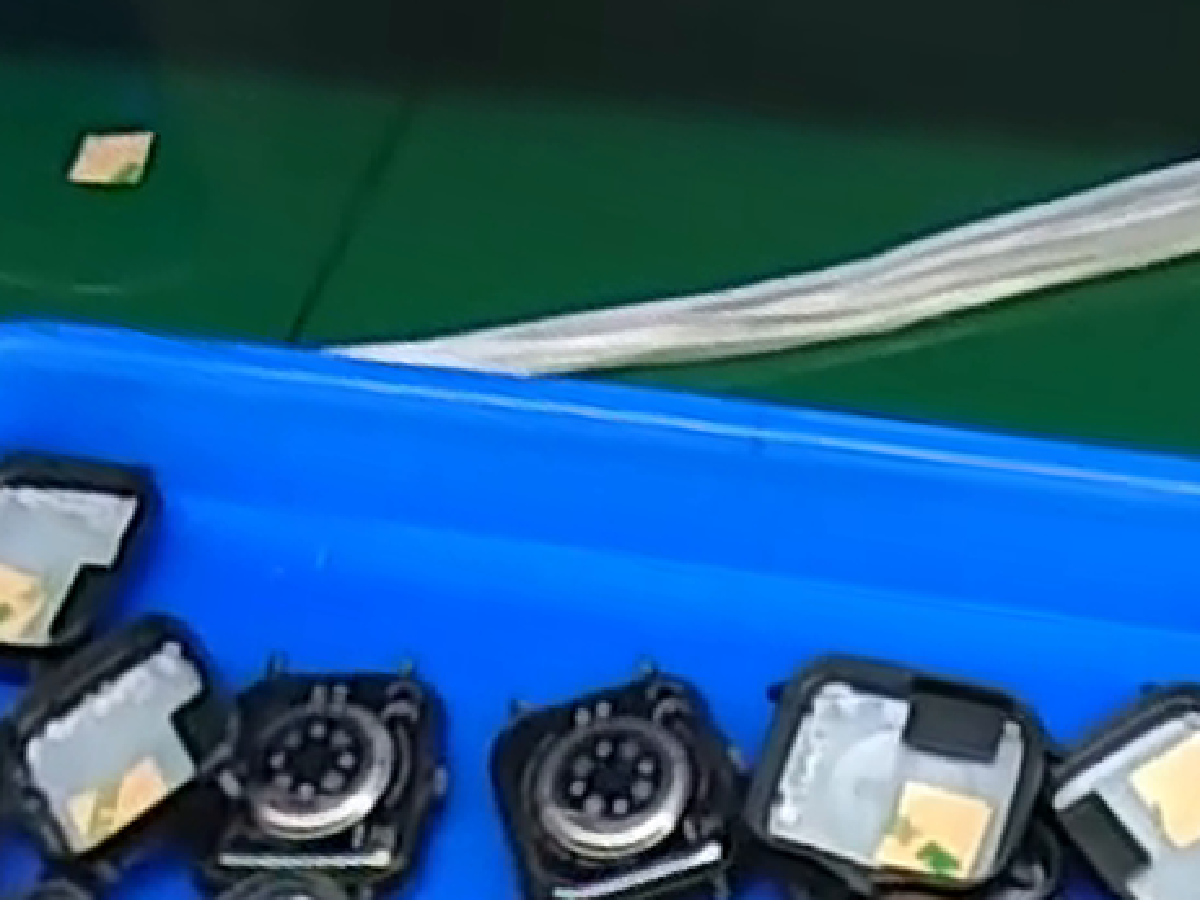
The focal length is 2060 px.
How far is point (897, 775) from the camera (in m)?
0.326
